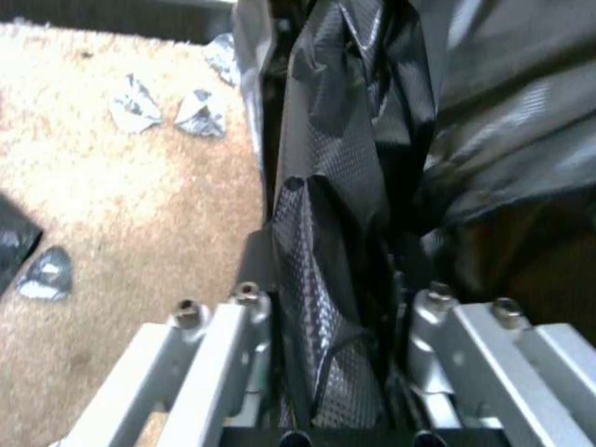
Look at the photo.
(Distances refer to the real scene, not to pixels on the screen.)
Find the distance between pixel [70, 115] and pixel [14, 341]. 18.6 cm.
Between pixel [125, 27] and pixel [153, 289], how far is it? 25.8 cm.
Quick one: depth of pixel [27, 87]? 34.0 cm.
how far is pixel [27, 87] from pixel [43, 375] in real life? 24.3 cm.
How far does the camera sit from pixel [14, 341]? 26.9 cm.
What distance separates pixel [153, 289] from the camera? 31.1 cm.
